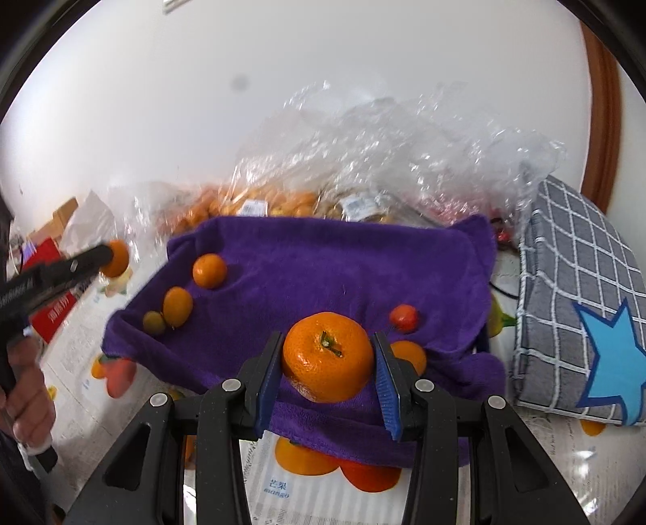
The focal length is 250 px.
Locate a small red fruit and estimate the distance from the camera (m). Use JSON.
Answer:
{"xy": [403, 317], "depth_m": 0.183}

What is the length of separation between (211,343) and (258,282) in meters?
0.083

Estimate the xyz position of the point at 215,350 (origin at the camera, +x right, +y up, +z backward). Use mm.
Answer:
(-98, -66, -195)

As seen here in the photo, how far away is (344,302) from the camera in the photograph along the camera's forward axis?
22.1 centimetres

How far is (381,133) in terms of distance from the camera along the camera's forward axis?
0.299 m

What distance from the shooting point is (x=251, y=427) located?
6.2cm

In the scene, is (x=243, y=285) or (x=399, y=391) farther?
(x=243, y=285)

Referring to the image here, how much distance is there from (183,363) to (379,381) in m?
0.139

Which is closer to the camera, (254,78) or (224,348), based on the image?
(224,348)

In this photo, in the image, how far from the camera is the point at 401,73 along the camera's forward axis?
0.277m

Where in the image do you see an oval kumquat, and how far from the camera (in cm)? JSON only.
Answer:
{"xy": [177, 305], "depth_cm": 21.1}

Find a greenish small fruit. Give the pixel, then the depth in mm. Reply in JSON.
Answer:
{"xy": [154, 322], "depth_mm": 197}

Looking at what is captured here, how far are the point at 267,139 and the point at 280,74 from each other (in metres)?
0.123

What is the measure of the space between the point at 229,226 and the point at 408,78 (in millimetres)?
351

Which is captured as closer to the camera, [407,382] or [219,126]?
[407,382]

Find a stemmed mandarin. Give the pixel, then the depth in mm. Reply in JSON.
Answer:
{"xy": [328, 357], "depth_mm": 95}

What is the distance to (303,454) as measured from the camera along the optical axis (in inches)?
5.10

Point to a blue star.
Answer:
(582,311)

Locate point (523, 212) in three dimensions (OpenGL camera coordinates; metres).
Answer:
(0.210, 0.067, -0.201)

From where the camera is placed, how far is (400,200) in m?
0.285

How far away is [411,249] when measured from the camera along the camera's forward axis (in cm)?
25.1

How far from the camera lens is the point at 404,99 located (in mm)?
305
